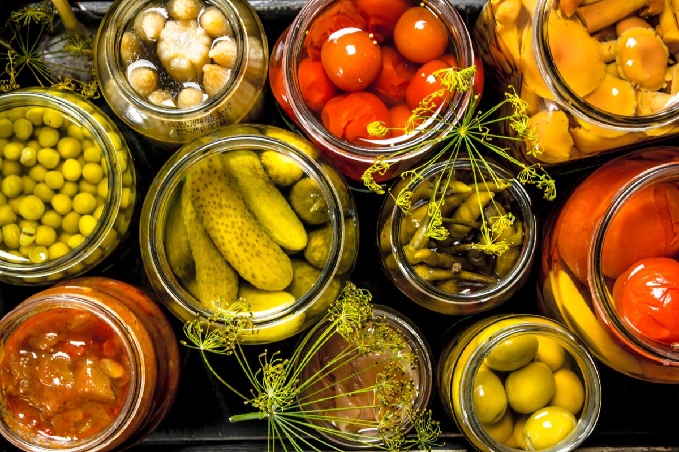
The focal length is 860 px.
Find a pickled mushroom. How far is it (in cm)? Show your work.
Pixel: (642, 58)
Edge pixels: (630, 28), (655, 90)
Apparent size = √((655 - 630)² + (90 - 28)²) = 67 px
True size ≈ 2.9 cm
Distance = focal length × true size / apparent size = 860 × 2.9 / 67 = 37.2 cm
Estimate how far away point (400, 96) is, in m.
0.415
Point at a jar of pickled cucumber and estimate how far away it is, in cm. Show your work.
Pixel: (250, 229)
Edge pixels: (144, 203), (356, 255)
Apparent size = √((356 - 144)² + (255 - 203)²) = 218 px
True size ≈ 10.1 cm
Distance = focal length × true size / apparent size = 860 × 10.1 / 218 = 39.8 cm
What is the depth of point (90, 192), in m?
0.425
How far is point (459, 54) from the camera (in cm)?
41.2
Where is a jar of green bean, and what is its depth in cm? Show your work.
Pixel: (459, 237)
Edge pixels: (381, 261), (533, 214)
Apparent size = √((533 - 381)² + (261 - 214)²) = 159 px
True size ≈ 7.7 cm
Distance = focal length × true size / apparent size = 860 × 7.7 / 159 = 41.6 cm
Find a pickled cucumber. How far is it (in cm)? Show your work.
Pixel: (237, 227)
Edge pixels: (196, 166), (279, 289)
Apparent size = √((279 - 196)² + (289 - 166)²) = 148 px
True size ≈ 6.8 cm
Distance = focal length × true size / apparent size = 860 × 6.8 / 148 = 39.5 cm
